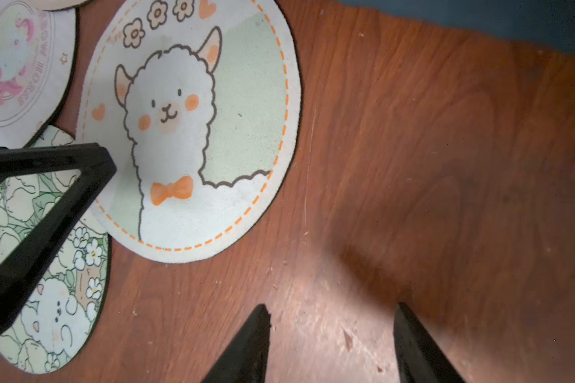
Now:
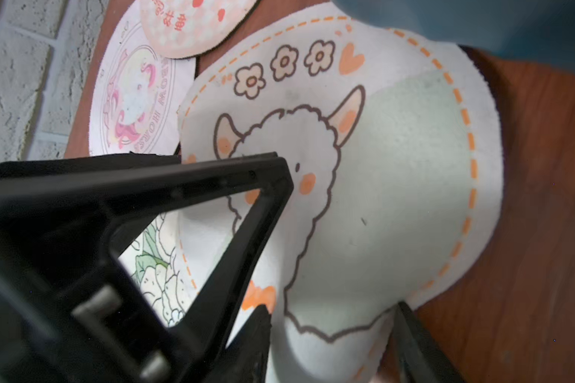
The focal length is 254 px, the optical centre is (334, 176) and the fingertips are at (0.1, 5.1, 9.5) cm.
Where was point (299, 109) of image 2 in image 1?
[173, 48]
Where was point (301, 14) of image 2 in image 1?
out of view
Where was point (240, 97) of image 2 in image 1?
[128, 48]
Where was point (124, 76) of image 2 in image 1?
out of view
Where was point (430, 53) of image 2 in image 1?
[255, 0]
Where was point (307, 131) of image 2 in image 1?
[182, 64]
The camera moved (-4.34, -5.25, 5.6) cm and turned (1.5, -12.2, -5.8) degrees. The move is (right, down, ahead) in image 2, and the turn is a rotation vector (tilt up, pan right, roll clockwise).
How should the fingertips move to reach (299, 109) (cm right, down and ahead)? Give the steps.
In image 1: (173, 48)
Lens distortion: small, but non-square pixels can throw off triangulation
Depth by eye: about 12.1 cm
Right of the camera: about -1.6 cm
Down from the camera: about -3.0 cm
From the fingertips = (right, down, depth) - fingertips = (-1.6, -3.0, 12.1) - (0.1, 5.1, 9.5) = (-1.7, -8.1, 2.6) cm
Is that point where the fingertips would close? no
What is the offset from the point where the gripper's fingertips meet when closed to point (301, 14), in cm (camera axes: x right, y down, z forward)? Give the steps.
In image 1: out of view, so can't triangulate
Depth by eye: about 12.6 cm
Right of the camera: about -1.6 cm
Down from the camera: about -7.5 cm
From the fingertips = (right, down, depth) - fingertips = (-1.6, -7.5, 12.6) - (0.1, 5.1, 9.5) = (-1.7, -12.6, 3.1) cm
Is that point where the fingertips would close? no
